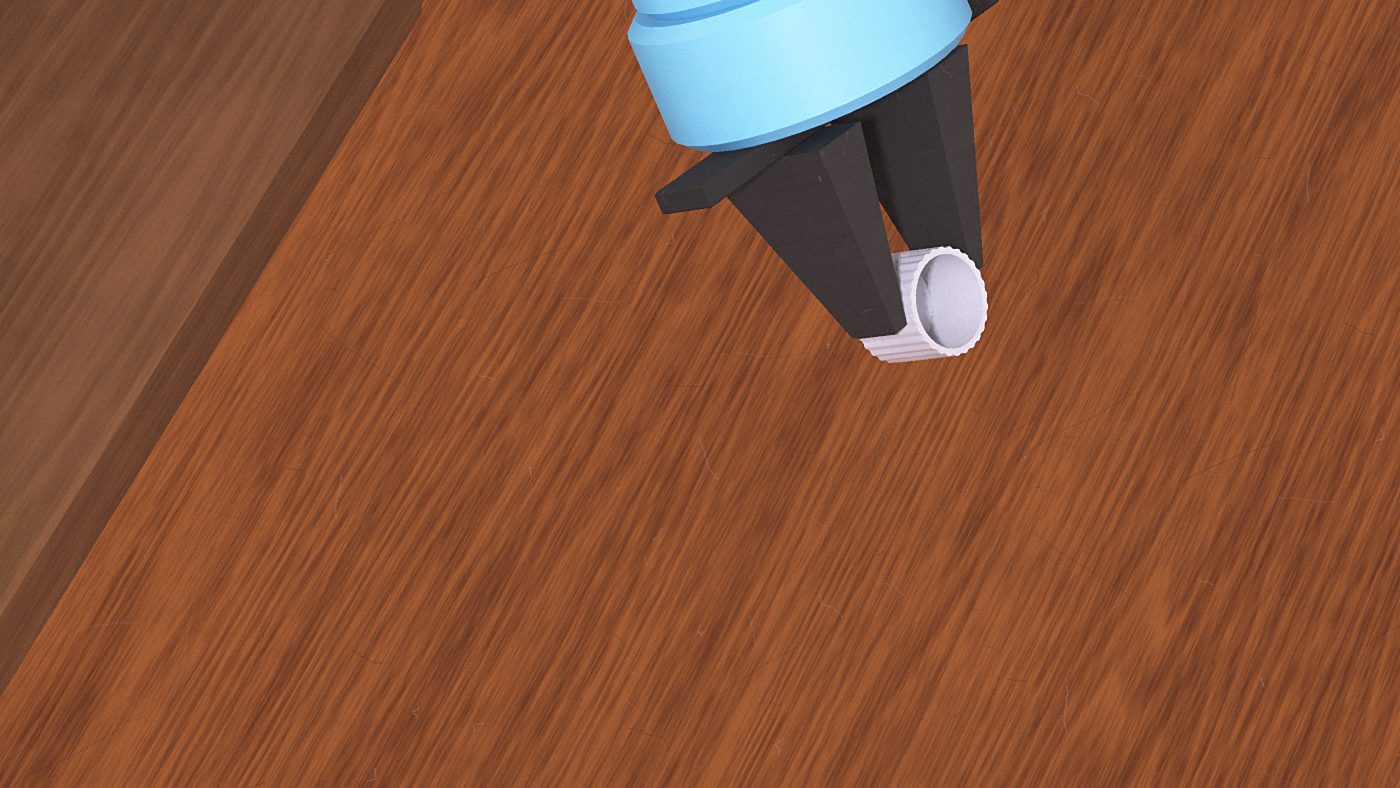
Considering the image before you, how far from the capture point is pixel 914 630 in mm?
2620

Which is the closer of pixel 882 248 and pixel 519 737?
pixel 882 248

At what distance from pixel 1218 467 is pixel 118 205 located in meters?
1.097

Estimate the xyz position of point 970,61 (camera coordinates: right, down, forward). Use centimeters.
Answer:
(12.8, -15.8, 286.2)

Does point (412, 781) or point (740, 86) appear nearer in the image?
point (740, 86)

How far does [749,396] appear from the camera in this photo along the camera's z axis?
8.909 ft

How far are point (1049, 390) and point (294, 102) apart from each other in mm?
1065

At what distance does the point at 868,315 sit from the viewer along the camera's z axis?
149.7 centimetres

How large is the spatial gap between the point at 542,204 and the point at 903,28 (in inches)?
52.98

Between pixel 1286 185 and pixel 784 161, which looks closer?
pixel 784 161

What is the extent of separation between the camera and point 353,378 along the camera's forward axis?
8.942ft

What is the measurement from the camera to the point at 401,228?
109.84 inches

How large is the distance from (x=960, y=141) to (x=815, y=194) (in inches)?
1.94

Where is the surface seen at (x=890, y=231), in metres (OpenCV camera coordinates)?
(0.088, -0.075, 2.785)

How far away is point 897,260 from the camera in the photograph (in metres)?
1.507

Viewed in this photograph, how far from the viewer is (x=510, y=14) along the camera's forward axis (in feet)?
9.472

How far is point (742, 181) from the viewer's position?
1462 millimetres
